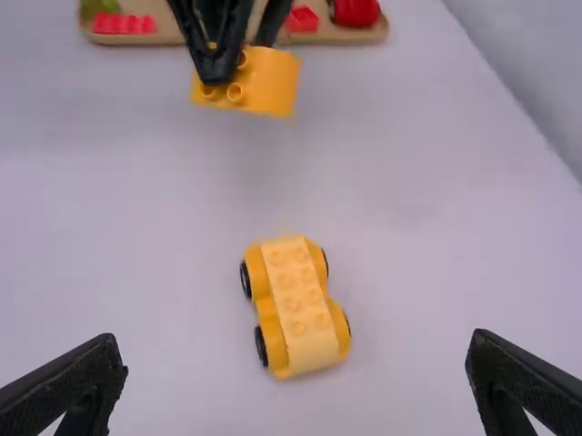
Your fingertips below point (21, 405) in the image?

no

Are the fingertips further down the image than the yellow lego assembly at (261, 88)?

yes

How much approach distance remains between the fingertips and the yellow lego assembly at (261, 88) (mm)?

122

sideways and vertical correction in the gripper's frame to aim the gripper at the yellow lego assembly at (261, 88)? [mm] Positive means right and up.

(-17, 55)

